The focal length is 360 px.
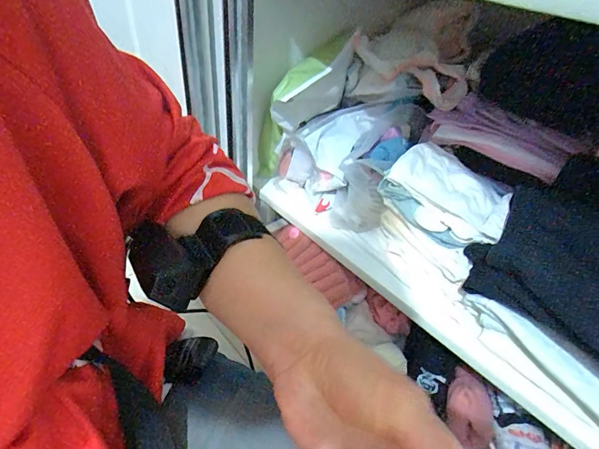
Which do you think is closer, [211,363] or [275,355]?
[275,355]

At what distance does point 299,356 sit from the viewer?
0.667 feet

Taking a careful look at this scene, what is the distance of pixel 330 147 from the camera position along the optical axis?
1.826ft

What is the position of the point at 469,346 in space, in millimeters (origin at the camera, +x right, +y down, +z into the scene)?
(201, 144, 424)

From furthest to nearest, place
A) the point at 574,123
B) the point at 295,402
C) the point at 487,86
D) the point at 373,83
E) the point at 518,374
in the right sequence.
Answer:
the point at 373,83 → the point at 487,86 → the point at 574,123 → the point at 518,374 → the point at 295,402

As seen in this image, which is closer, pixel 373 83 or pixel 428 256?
pixel 428 256

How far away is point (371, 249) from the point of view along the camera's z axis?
53.6 cm

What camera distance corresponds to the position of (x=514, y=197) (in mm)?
482

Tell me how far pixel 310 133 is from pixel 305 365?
1.303 ft

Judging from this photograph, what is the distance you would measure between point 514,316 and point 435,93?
348mm

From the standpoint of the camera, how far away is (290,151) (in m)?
0.58

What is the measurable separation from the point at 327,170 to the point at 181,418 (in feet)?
1.26

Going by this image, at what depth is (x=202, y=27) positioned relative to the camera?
446mm

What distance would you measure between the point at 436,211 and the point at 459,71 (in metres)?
0.24

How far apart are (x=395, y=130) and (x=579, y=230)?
0.28 meters

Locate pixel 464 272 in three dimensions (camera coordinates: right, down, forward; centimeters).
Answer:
(20.2, 5.9, 44.0)

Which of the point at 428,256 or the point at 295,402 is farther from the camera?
the point at 428,256

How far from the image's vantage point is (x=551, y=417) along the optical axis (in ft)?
1.20

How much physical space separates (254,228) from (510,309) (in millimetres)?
300

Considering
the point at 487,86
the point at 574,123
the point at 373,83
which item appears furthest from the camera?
the point at 373,83

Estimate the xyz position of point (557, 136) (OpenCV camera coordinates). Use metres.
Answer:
(0.326, -0.111, 0.449)

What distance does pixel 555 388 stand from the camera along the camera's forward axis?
14.67 inches

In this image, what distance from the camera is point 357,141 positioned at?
547mm
